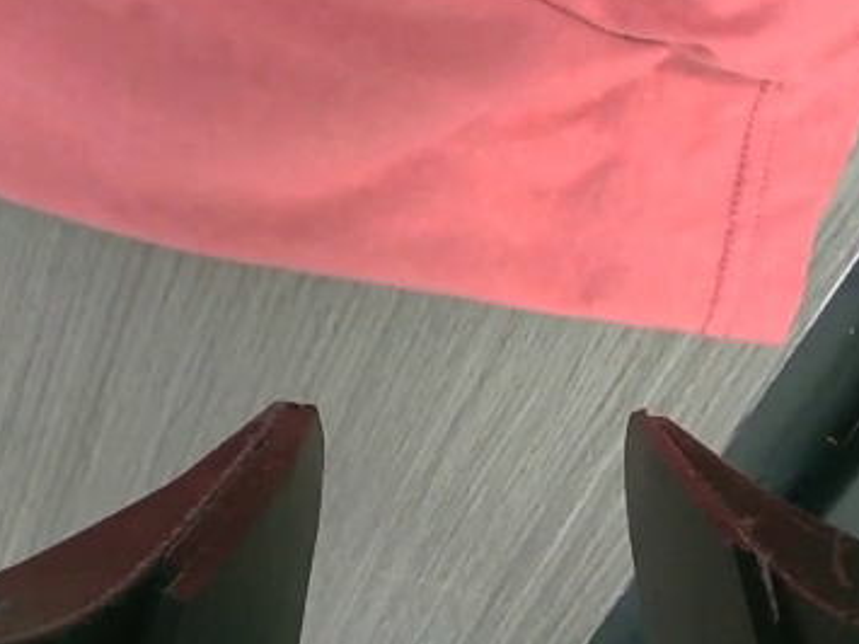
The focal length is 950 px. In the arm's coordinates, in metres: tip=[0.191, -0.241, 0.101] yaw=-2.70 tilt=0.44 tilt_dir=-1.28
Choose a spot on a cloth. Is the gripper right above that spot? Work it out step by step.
Cloth: at (519, 10)
Spot straight below the gripper: (448, 228)
Offset right in the image ≈ 0.015 m
Offset up in the image ≈ 0.050 m
Image right, in the arm's axes = (cos(yaw), sin(yaw)) = (cos(-2.70), sin(-2.70)) = (-0.904, -0.427)
Image up, in the arm's axes = (-sin(yaw), cos(yaw)) = (0.427, -0.904)
Move = offset right × image right + offset up × image up = 0.015 × (-0.904, -0.427) + 0.050 × (0.427, -0.904) = (0.008, -0.052) m
Goal = tip + move = (0.191, -0.241) + (0.008, -0.052) = (0.199, -0.293) m
Distance to move = √(0.008² + (-0.052)²) = 0.053 m
Lined up (within 0.02 m)? 0.053 ≥ 0.02, so no
